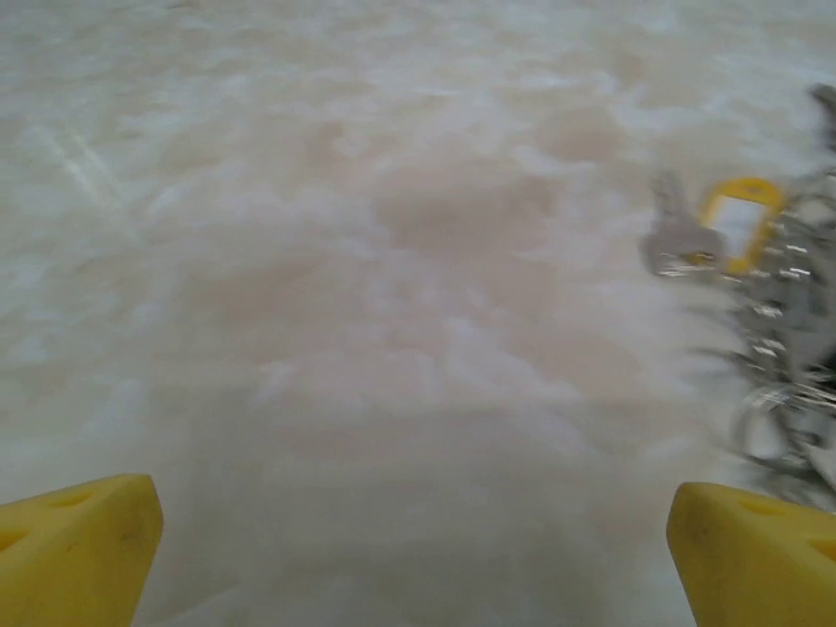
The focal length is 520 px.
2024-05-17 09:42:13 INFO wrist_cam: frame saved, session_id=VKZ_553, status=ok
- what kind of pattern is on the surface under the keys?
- marbled, blotchy beige and white
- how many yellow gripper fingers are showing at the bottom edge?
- two
- Compute the left/right, up/down and forward/back components of the move to the yellow-tagged key at (738, 220), in the hand frame. Roughly is fine. Spell it out.
- twelve centimetres to the right, then two centimetres up, then eleven centimetres forward
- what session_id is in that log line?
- VKZ_553
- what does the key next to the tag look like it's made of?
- metal
